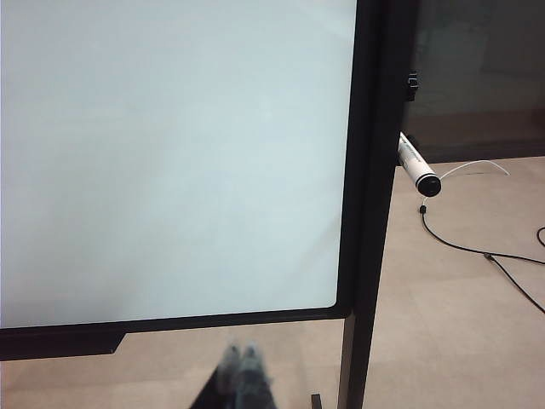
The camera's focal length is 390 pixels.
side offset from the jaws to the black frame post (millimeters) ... 79 to the right
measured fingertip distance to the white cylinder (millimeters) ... 217
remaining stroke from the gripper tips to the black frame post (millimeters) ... 210
